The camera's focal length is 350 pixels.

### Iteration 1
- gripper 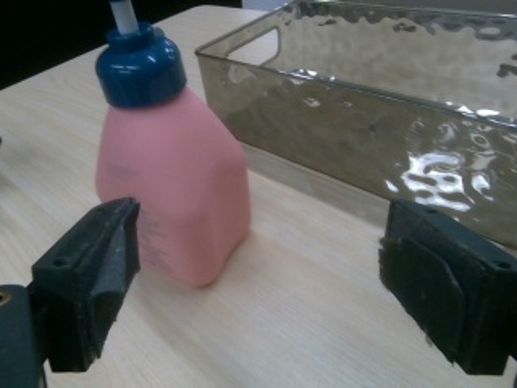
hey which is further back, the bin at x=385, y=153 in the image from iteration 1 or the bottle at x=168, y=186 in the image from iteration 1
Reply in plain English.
Farther: the bin
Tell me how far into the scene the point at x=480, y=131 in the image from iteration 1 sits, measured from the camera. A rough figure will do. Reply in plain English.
I'd say 19 cm.

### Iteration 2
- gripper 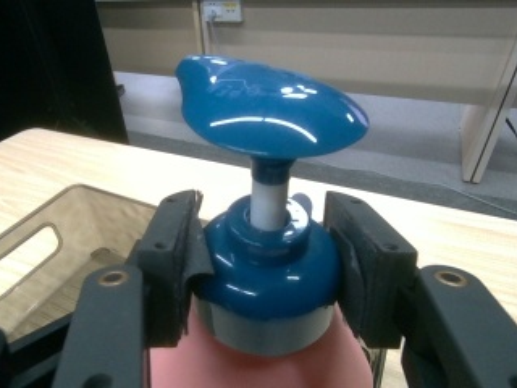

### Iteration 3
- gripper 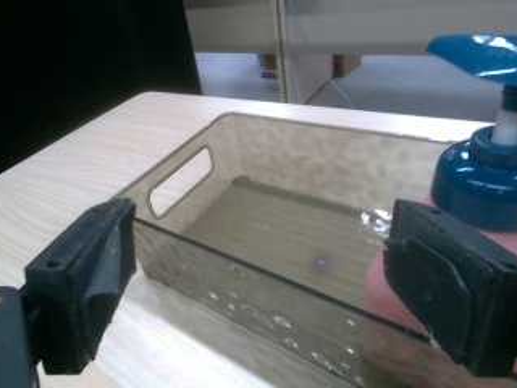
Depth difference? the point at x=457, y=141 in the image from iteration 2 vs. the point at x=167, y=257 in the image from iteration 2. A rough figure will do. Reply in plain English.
About 170 cm further away.
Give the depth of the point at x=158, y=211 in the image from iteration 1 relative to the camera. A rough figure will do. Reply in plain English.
It's about 17 cm away.
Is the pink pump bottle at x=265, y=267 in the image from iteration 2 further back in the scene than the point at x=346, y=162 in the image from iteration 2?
no
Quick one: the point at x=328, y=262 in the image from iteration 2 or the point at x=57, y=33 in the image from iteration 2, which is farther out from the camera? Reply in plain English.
The point at x=57, y=33 in the image from iteration 2 is further away.
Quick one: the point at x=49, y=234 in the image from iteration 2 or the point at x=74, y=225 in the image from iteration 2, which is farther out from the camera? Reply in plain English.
The point at x=49, y=234 in the image from iteration 2 is deeper.
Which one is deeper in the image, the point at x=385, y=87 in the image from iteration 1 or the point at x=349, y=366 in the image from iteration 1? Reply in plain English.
The point at x=385, y=87 in the image from iteration 1 is the more distant one.
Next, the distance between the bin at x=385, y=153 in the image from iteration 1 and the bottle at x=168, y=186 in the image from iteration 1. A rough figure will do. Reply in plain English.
They're about 14 cm apart.
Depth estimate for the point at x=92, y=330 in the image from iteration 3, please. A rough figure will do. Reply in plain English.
About 7 cm from the camera.
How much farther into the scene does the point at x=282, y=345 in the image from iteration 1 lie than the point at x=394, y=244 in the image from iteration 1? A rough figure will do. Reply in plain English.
by 9 cm
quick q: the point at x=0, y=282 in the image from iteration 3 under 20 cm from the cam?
no
